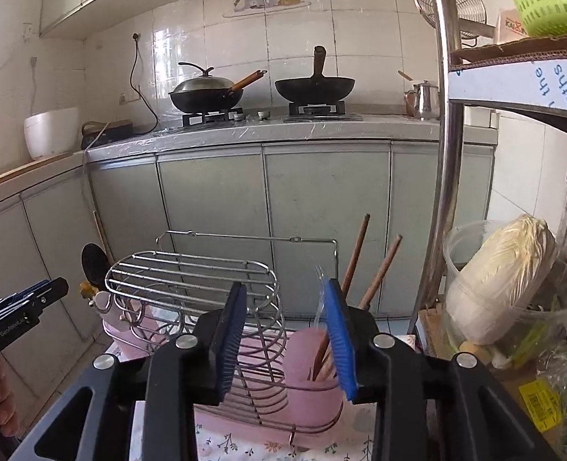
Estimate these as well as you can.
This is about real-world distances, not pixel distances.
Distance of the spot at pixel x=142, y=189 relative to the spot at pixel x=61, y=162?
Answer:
0.364 m
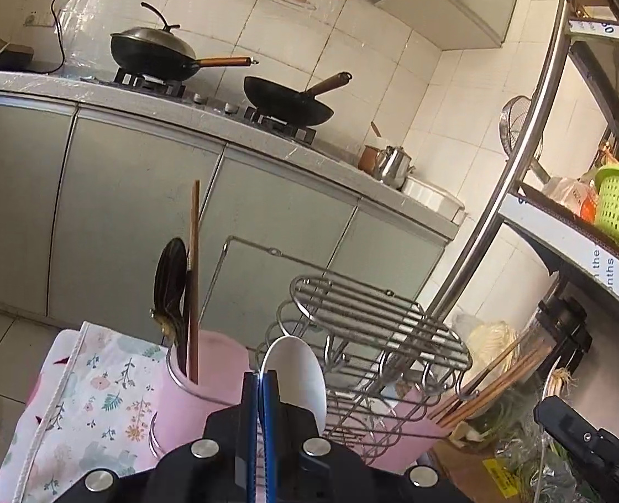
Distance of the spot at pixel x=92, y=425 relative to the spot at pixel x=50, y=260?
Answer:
0.726 m
